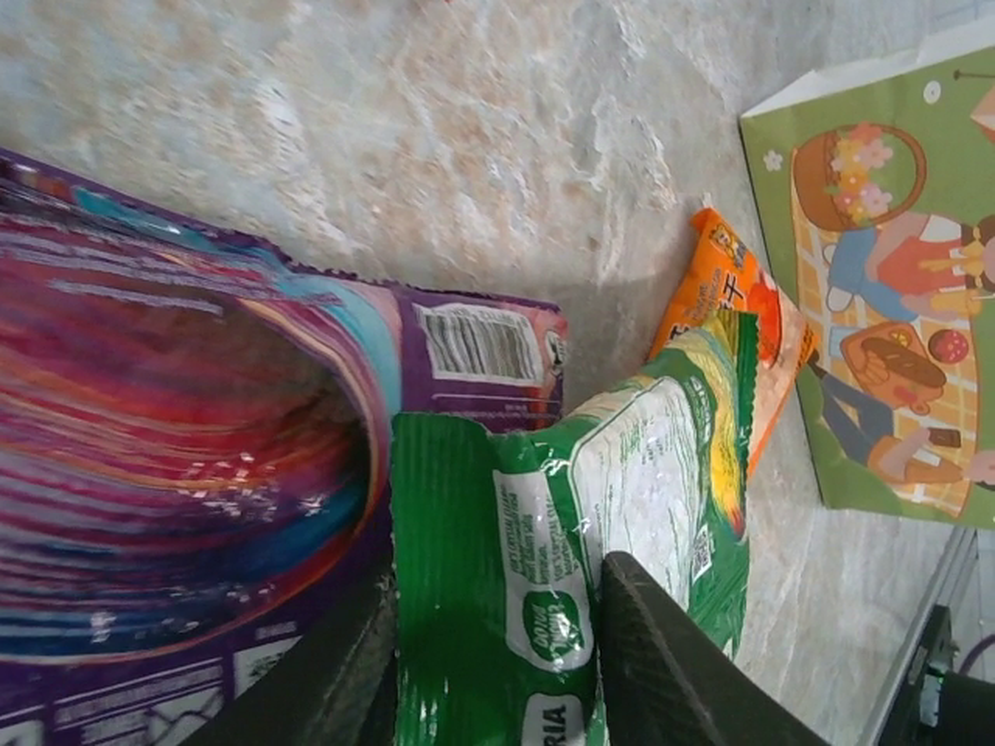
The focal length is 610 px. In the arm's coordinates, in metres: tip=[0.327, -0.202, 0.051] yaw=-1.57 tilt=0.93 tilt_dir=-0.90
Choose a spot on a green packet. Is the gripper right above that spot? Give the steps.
Green packet: pixel (509, 519)
Where the gripper would land: (504, 585)
Gap right in the image ~ -0.008 m
Gap up in the image ~ 0.013 m
Image right, in the arm's axes = (cos(yaw), sin(yaw)) = (cos(-1.57), sin(-1.57)) = (0.001, -1.000)
Image up, in the arm's axes = (-sin(yaw), cos(yaw)) = (1.000, 0.001)
Move = gap right * image right + gap up * image up = -0.008 * (0.001, -1.000) + 0.013 * (1.000, 0.001) = (0.013, 0.008) m
Goal = tip + move = (0.327, -0.202) + (0.013, 0.008) = (0.340, -0.194) m
Distance to move = sqrt(0.013**2 + 0.008**2) = 0.015 m
Lined up (within 0.02 m)? 0.015 < 0.02, so yes
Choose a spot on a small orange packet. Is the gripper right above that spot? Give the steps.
Small orange packet: pixel (726, 278)
Where the gripper would land: (504, 585)
Gap right in the image ~ 0.140 m
Gap up in the image ~ 0.072 m
Image right, in the arm's axes = (cos(yaw), sin(yaw)) = (cos(-1.57), sin(-1.57)) = (0.001, -1.000)
Image up, in the arm's axes = (-sin(yaw), cos(yaw)) = (1.000, 0.001)
Move = gap right * image right + gap up * image up = 0.140 * (0.001, -1.000) + 0.072 * (1.000, 0.001) = (0.072, -0.140) m
Goal = tip + move = (0.327, -0.202) + (0.072, -0.140) = (0.399, -0.342) m
Distance to move = sqrt(0.072**2 + (-0.140)**2) = 0.157 m
Lined up (within 0.02 m)? 0.157 >= 0.02, so no
